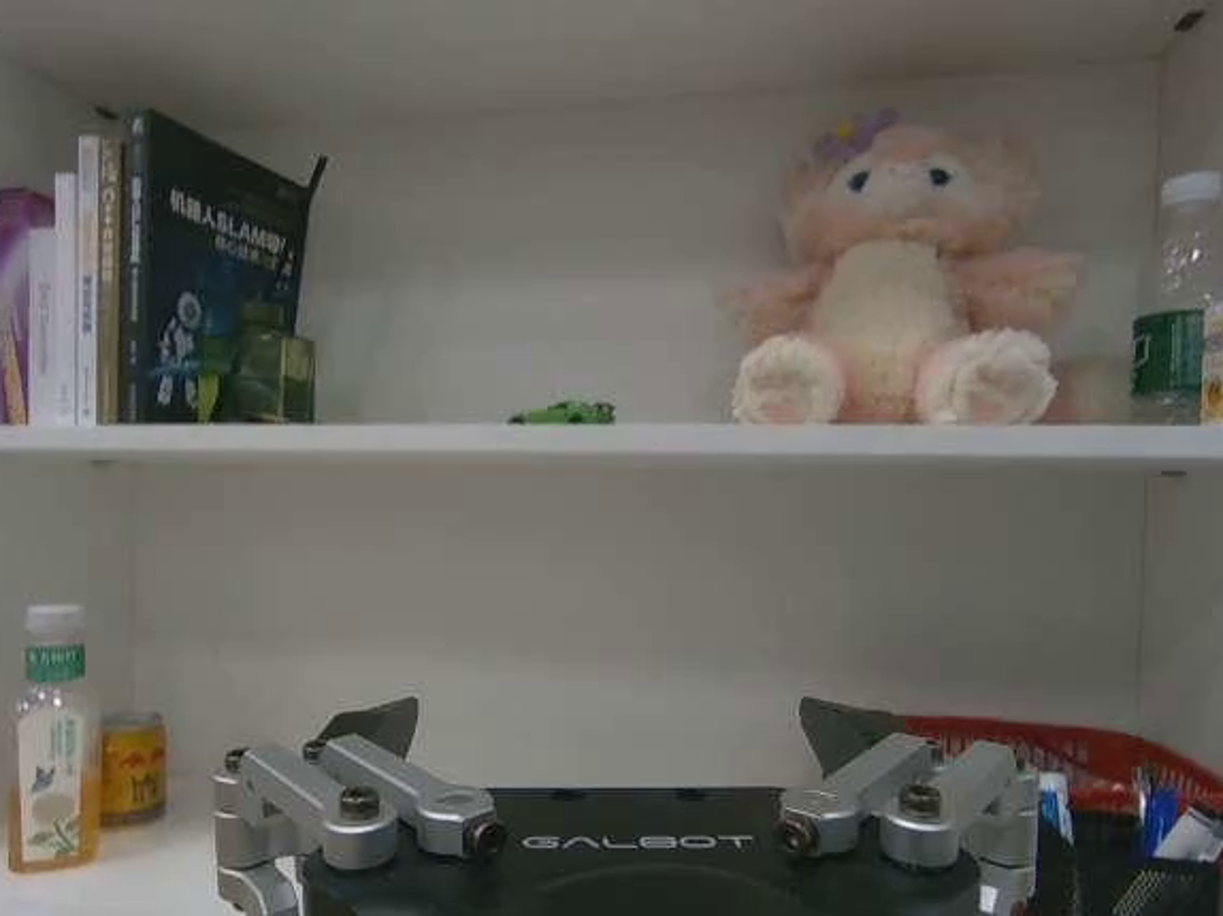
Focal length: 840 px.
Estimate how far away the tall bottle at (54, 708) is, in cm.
65.1
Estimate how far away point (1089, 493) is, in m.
0.698
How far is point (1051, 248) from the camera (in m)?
0.698
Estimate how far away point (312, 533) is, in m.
0.842
